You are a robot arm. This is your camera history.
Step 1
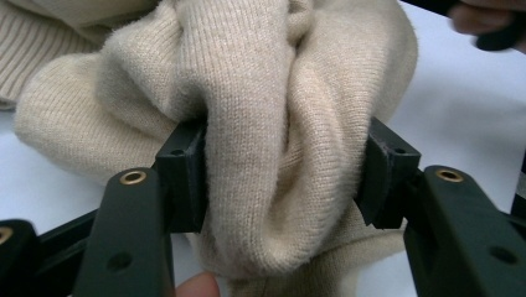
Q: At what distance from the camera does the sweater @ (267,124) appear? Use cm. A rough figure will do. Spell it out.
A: Nine centimetres
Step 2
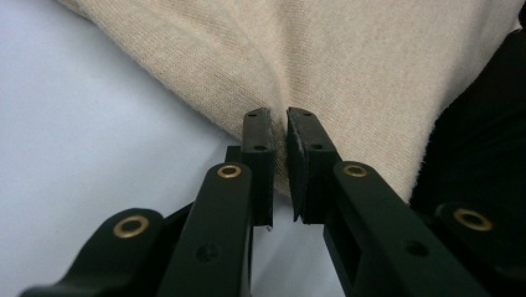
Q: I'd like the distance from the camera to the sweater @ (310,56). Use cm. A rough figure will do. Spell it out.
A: Twelve centimetres
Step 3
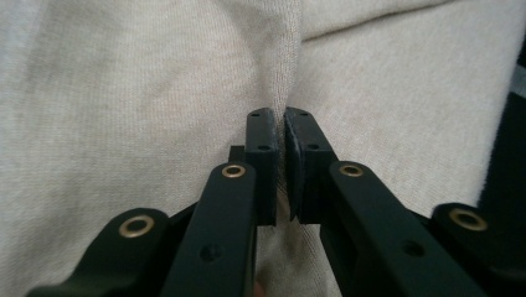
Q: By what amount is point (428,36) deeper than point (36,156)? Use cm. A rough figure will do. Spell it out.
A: Six centimetres
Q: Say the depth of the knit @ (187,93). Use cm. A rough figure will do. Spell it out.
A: Eleven centimetres
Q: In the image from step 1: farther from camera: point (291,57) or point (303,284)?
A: Point (303,284)
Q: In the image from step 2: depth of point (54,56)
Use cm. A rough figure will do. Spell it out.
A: Thirteen centimetres
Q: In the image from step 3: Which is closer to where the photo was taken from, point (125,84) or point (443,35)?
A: Point (125,84)
